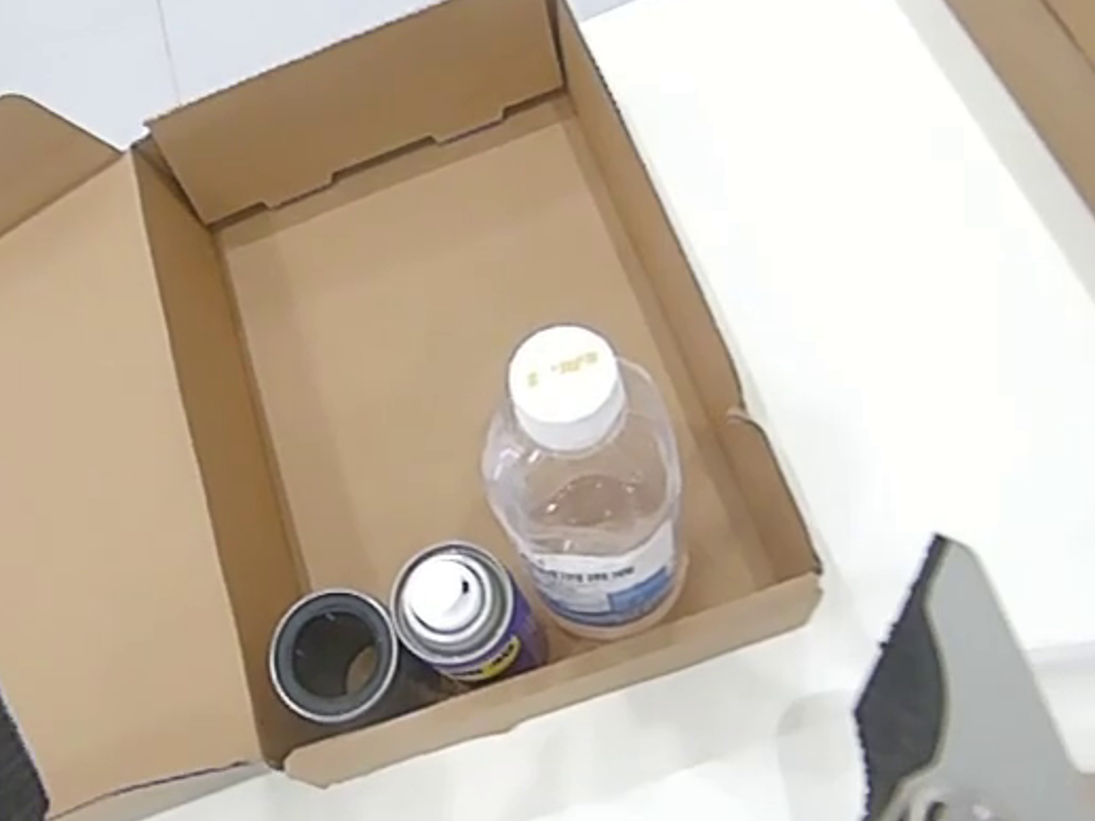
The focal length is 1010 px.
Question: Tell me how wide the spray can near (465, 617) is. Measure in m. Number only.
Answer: 0.04

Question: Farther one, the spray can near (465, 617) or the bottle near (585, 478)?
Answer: spray can

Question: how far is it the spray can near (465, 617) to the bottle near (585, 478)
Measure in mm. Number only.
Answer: 73

